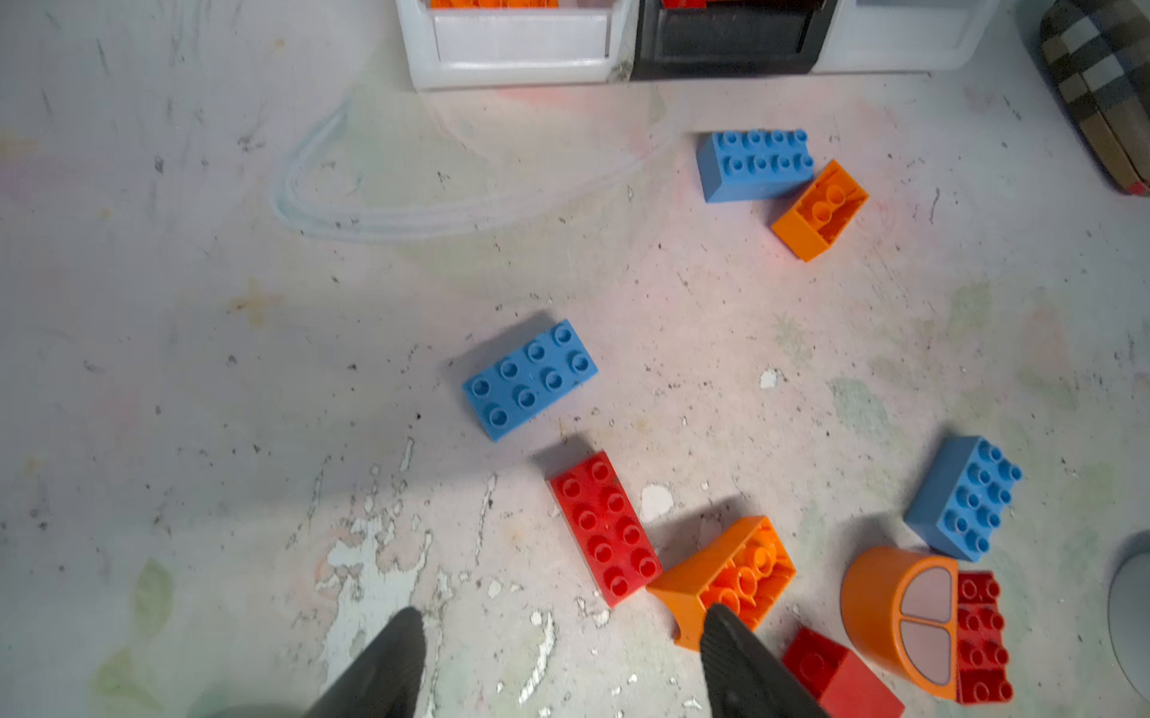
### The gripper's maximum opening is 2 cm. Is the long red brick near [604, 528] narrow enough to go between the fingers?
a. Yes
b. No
b

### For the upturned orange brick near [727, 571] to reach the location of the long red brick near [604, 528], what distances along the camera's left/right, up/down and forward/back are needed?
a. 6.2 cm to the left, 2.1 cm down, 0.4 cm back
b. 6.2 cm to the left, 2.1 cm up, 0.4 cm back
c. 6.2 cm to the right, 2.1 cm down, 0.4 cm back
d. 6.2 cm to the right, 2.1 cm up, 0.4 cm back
b

